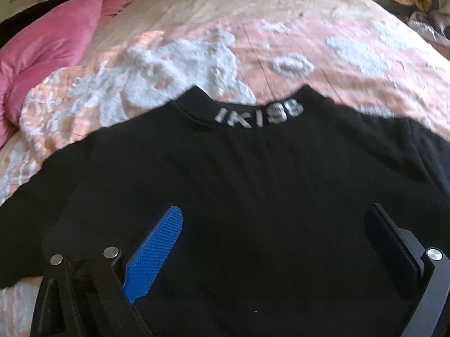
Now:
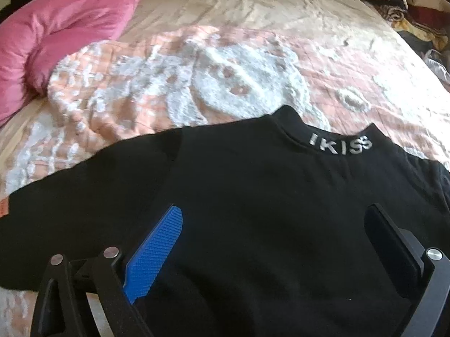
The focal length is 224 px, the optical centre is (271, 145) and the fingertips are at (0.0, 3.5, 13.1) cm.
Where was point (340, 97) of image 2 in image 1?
[273, 66]
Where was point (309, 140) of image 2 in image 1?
[215, 116]
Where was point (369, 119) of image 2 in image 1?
[310, 82]
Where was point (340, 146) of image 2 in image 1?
[255, 117]
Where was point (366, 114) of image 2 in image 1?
[307, 77]
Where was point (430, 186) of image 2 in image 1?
[398, 151]
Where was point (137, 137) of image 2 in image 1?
[68, 145]
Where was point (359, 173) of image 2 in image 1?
[280, 147]
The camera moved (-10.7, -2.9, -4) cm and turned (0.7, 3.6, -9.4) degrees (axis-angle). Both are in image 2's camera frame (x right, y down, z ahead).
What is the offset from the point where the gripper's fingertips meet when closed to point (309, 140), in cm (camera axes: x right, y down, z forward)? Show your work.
Match in image 1: (215, 116)
Lens distortion: small
Without the rotation = (215, 116) rotated by (-0.7, -3.6, 9.4) degrees = (205, 108)
Disparity in x = 205 - 309 = -104 px
Pixels from centre = 205 - 271 = -66 px
Depth = (focal length * move right - pixels from centre * move ahead) / disparity = (224 * (-10.7) - (-66) * (-4)) / (-104) = (-2396.8 - 264) / (-104) = -2660.8 / (-104) = 25.6 cm
Right of the camera = (x - centre x) * depth / focal length = (309 - 271) * 25.6 / 224 = 4.3 cm
Down from the camera = (y - centre y) * depth / focal length = (140 - 145) * 25.6 / 224 = -0.6 cm
From the fingertips = (right, down, depth) - fingertips = (4.3, -0.6, 25.6) - (0.0, 3.5, 13.1) = (4.3, -4.1, 12.5) cm
Is that point where the fingertips would close? no
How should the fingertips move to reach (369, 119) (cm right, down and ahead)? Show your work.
Match in image 1: (310, 82)
Lens distortion: too large to triangulate
Depth by eye ~ 32.5 cm
Right of the camera ~ 15.4 cm
Down from the camera ~ -4.1 cm
From the fingertips = (right, down, depth) - fingertips = (15.4, -4.1, 32.5) - (0.0, 3.5, 13.1) = (15.4, -7.6, 19.4) cm
Is that point where the fingertips would close? no
